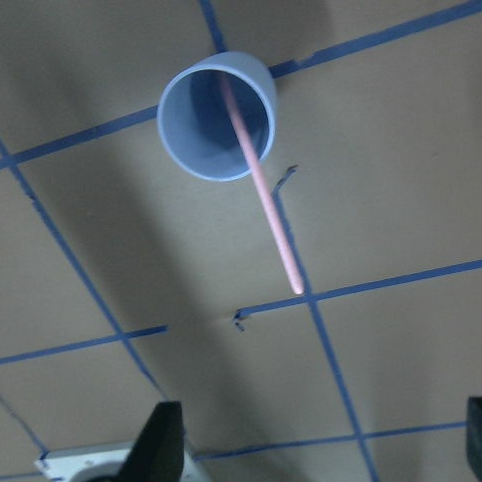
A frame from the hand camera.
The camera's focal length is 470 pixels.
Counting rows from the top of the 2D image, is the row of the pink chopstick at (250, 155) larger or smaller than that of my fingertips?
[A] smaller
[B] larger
A

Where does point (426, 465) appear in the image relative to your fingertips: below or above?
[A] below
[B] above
A

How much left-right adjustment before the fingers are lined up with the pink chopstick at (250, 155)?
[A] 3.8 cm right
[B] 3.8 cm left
B

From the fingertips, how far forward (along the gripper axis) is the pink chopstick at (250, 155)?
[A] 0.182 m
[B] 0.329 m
A

